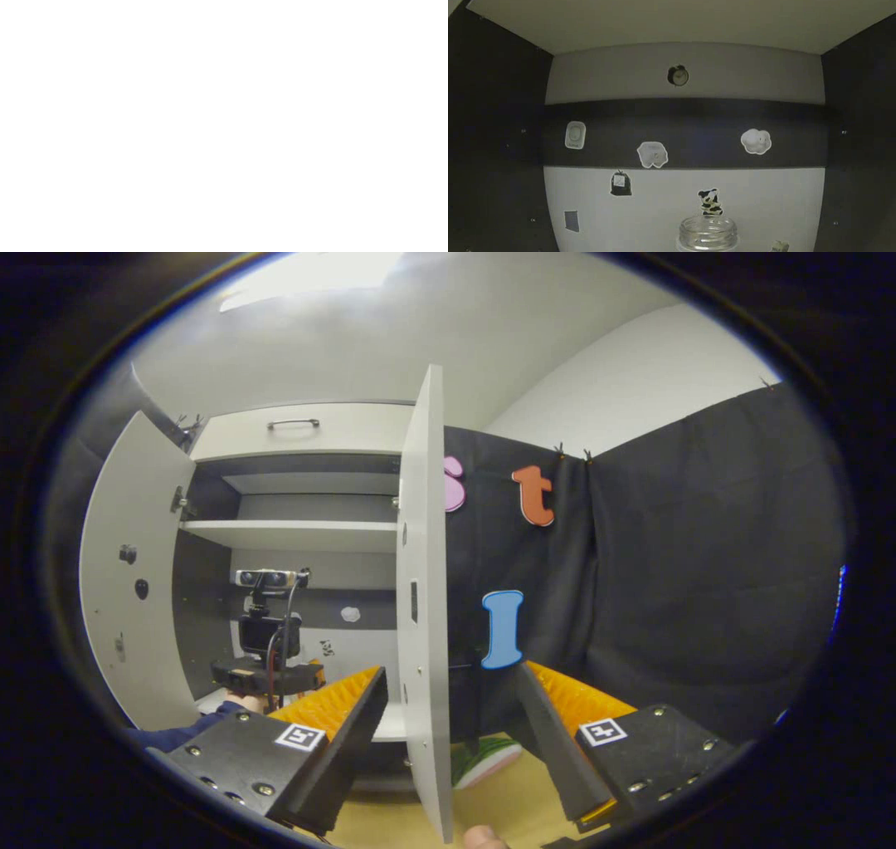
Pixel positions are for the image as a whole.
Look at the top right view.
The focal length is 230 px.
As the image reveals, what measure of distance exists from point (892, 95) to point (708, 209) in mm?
309

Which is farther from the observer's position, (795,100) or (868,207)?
(795,100)

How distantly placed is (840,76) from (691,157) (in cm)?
27.4

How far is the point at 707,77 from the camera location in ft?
1.111

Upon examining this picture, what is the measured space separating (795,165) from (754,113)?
0.378 feet

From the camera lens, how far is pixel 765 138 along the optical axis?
0.321 m

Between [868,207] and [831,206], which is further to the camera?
[831,206]

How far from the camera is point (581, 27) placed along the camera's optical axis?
292mm

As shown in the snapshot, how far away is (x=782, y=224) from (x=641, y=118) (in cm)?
29.4

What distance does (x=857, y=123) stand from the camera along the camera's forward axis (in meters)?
0.232

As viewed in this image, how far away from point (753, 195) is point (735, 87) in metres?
0.191

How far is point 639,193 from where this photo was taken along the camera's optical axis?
1.074 ft

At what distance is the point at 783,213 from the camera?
30.3 cm

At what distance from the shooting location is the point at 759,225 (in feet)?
0.999

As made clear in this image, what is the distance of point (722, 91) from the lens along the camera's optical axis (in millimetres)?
335

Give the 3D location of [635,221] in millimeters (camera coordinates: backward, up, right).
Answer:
(-323, -165, -63)

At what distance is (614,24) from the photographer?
11.50 inches

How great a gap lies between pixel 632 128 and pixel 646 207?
5.42 inches

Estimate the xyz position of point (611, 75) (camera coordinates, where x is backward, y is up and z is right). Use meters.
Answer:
(-0.351, 0.094, -0.099)

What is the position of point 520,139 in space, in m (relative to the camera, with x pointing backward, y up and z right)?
(-0.293, -0.012, -0.235)

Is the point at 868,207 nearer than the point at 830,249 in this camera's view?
Yes
